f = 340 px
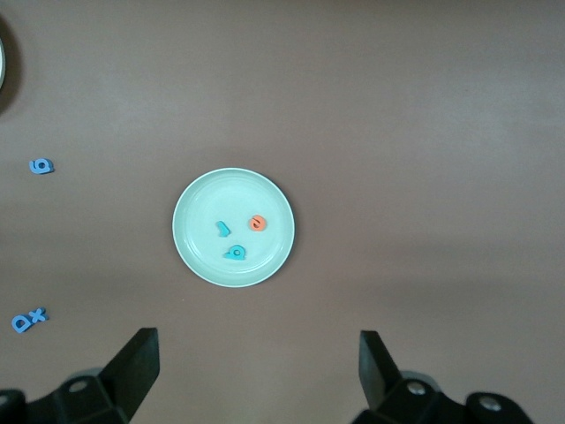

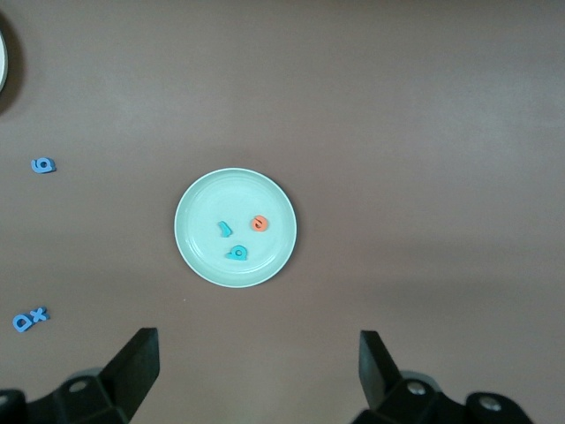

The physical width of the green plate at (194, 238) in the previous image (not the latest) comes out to 201 millimeters.
